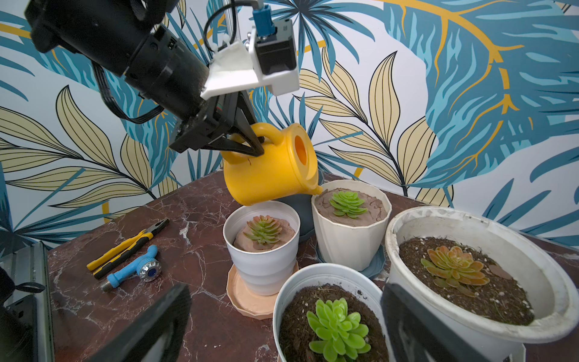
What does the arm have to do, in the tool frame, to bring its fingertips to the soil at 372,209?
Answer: The TCP reaches the soil at 372,209 after a tool-frame translation of 16.1 cm right, 12.8 cm down and 25.2 cm forward.
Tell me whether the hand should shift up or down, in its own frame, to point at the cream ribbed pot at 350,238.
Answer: In gripper coordinates, the vertical direction toward the cream ribbed pot at 350,238 is down.
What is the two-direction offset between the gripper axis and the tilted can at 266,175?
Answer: In the end effector's frame, pointing the fingers straight at the tilted can at 266,175 calls for a shift of 2.7 cm left and 3.4 cm down.
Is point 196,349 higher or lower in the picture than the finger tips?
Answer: Point 196,349 is lower in the picture.
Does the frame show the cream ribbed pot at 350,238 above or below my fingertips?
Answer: In the frame, the cream ribbed pot at 350,238 is above the fingertips.
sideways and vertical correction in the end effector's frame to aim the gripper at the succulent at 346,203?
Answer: To center the succulent at 346,203 on the tool axis, the gripper moves 10.8 cm right and 11.2 cm down.
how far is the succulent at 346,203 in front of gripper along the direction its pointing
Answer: Ignoring sideways offset, the succulent at 346,203 is ahead of the fingertips along the gripper's axis by 24.6 cm.
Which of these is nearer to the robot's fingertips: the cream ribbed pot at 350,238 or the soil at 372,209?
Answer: Checking the cream ribbed pot at 350,238 against the soil at 372,209, the one nearer my gripper is the cream ribbed pot.
